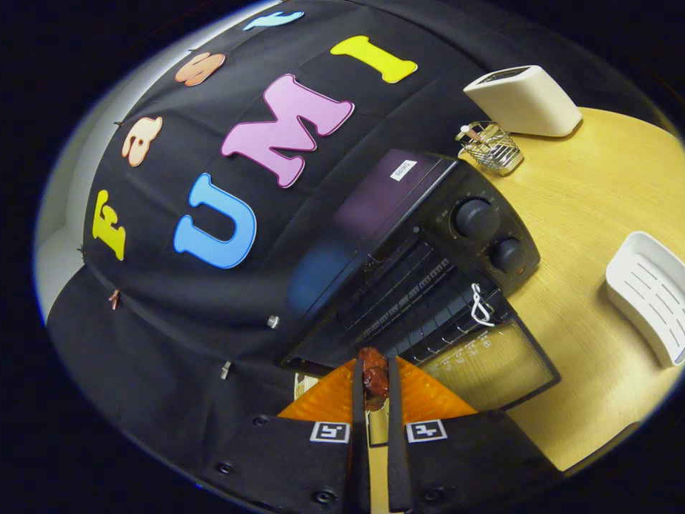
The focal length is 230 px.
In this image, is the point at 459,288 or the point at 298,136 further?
the point at 298,136

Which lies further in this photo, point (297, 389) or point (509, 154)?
point (297, 389)

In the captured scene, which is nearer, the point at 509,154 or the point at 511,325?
the point at 511,325

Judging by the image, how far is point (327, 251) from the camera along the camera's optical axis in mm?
299

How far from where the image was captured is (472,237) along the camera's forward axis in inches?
6.66

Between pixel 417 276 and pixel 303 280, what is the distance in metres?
0.17

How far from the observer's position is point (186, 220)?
718 millimetres

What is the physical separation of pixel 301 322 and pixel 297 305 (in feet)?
0.17

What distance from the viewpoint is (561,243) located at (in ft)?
0.63

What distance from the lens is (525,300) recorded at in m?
0.21

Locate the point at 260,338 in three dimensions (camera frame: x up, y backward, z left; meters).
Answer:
(-0.370, -0.863, 0.343)

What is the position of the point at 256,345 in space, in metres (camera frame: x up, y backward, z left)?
(-0.403, -0.851, 0.363)

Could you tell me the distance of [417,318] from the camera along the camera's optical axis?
310 mm

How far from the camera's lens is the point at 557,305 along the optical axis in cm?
16.5

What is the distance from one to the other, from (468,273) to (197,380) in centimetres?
93.5

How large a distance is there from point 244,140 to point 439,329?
2.558ft

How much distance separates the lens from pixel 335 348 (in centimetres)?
33.9
